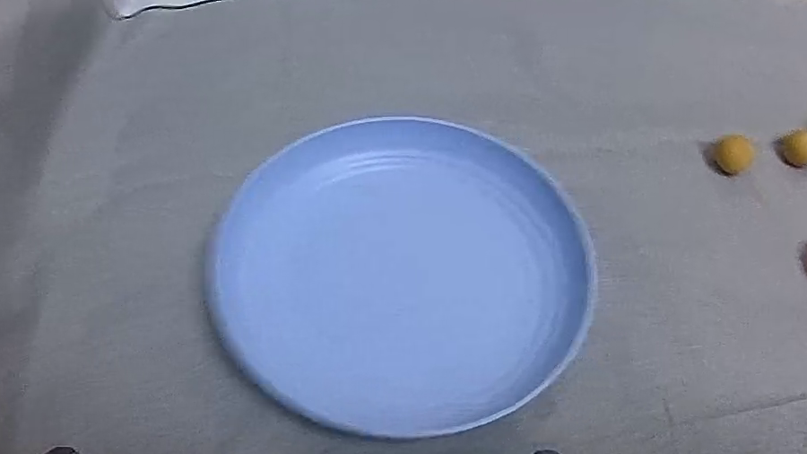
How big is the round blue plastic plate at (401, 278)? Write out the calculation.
Physical size: about 20.5 cm
Edges: (205, 278), (594, 278)
Apparent size = 594 - 205 = 389 px
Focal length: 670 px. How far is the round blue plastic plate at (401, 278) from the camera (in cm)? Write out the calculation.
Distance from the camera = focal length * physical size / apparent size = 670 * 20.5 / 389 = 35.3 cm
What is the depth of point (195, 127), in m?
0.446
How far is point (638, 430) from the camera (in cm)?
30.5
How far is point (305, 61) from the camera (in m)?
0.474
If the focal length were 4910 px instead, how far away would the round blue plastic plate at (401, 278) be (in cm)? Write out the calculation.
Distance from the camera = focal length * physical size / apparent size = 4910 * 20.5 / 389 = 258.8 cm
